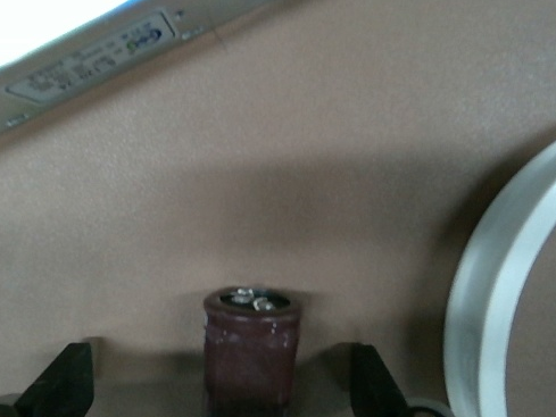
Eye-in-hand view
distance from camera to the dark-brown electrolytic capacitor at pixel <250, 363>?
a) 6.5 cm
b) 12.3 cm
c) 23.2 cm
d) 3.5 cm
b) 12.3 cm
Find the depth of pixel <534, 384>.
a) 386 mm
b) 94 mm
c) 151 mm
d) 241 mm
c) 151 mm
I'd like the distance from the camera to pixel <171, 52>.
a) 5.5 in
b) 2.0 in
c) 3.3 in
a) 5.5 in
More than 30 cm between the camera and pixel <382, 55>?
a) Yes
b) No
b) No
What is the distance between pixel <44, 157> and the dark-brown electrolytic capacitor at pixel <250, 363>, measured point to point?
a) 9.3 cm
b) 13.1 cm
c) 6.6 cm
a) 9.3 cm
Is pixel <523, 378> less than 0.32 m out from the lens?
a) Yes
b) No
a) Yes
